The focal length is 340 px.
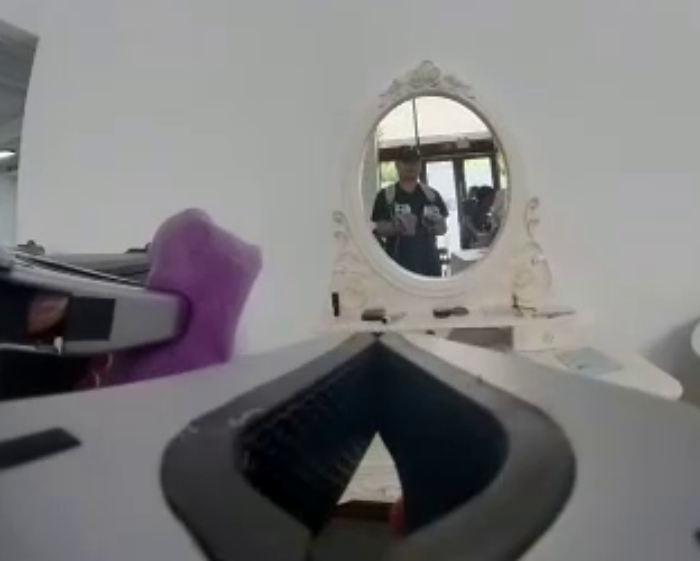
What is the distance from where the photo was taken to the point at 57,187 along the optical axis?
3.877 feet

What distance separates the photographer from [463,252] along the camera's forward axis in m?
0.994

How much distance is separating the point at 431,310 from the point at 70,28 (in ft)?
6.475

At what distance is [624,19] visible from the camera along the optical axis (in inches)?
26.75

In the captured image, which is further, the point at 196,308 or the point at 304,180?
the point at 304,180

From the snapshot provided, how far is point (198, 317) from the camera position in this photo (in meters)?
0.196

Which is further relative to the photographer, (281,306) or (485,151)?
(281,306)

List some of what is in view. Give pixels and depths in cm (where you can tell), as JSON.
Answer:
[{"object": "mirror", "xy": [431, 185]}, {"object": "cloth", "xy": [196, 281], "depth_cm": 19.5}]

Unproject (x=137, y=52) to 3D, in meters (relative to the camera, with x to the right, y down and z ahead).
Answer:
(-0.862, -0.818, 1.008)

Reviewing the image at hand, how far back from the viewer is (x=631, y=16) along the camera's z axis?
0.671 meters

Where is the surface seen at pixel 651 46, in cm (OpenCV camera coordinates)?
(100.3, -68.6, 68.1)

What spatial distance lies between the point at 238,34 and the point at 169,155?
48.8 centimetres

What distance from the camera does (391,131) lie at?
95.6 cm

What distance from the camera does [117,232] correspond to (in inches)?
44.93

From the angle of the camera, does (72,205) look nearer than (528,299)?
No

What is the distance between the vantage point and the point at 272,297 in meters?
1.090

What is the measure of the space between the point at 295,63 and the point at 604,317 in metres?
1.258

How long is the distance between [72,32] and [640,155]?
2.354 metres
